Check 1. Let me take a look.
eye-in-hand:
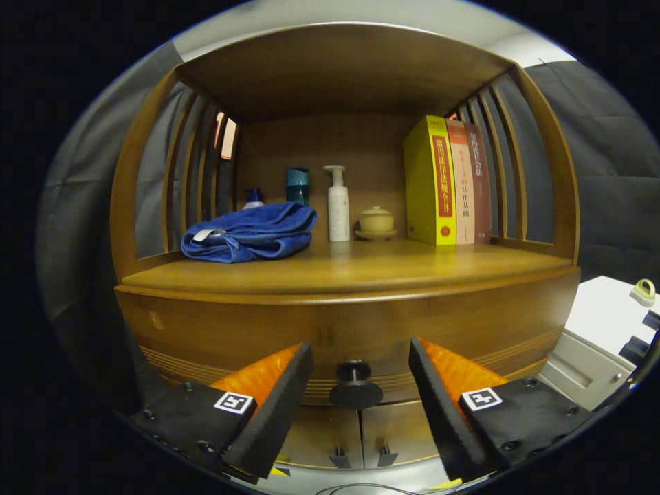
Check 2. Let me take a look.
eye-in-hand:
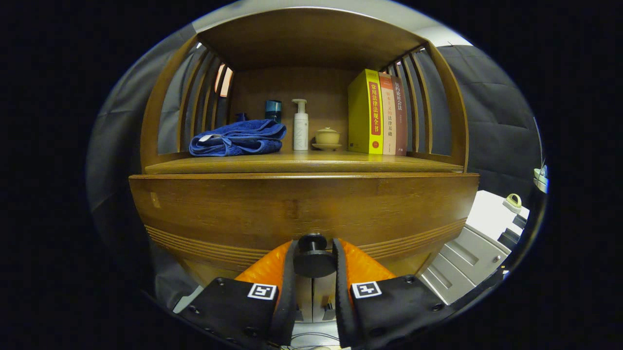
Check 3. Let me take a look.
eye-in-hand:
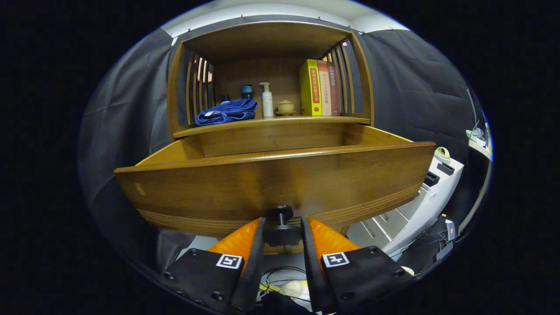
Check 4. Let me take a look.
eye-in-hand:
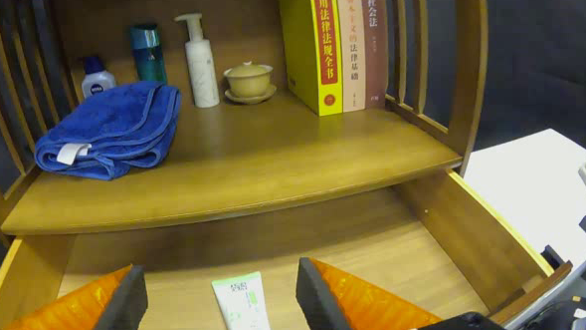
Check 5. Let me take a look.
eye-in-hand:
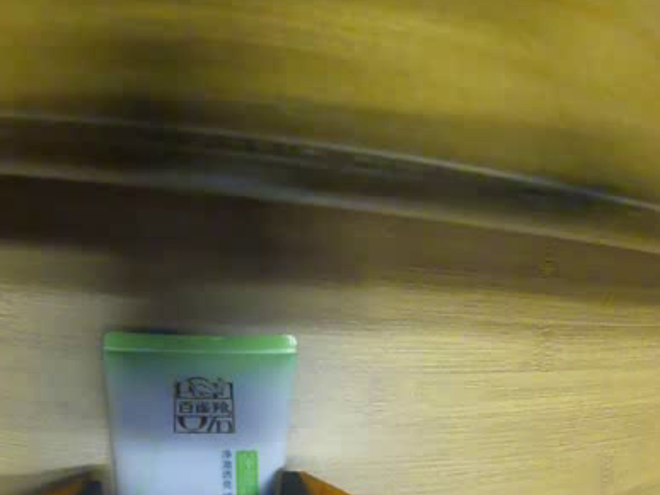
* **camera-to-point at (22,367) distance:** 0.14 m
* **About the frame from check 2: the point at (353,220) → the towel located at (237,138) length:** 0.23 m
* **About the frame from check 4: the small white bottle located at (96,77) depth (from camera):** 0.48 m
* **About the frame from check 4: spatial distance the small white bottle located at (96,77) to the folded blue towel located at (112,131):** 0.23 m
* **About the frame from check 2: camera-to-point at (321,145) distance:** 0.46 m
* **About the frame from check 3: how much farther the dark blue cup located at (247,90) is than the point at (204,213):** 0.40 m
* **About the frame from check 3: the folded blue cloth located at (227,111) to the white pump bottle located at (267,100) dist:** 0.28 m
